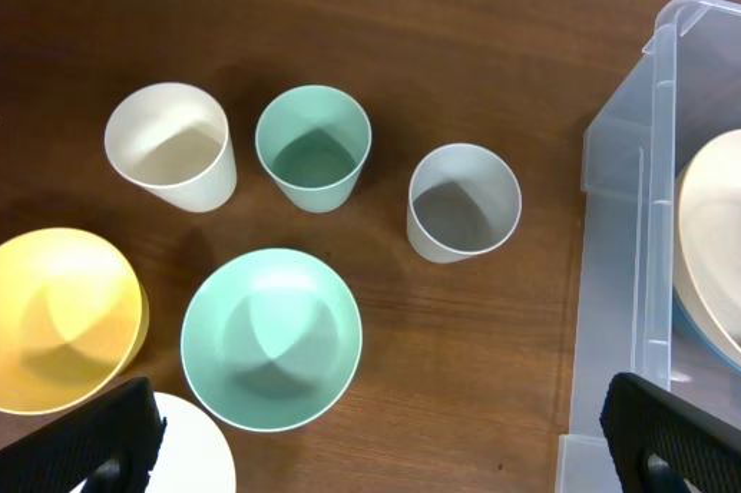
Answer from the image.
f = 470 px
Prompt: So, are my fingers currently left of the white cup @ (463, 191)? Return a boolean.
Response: True

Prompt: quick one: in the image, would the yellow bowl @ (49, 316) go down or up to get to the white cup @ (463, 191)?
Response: up

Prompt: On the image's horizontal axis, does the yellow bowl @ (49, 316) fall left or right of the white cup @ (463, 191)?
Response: left

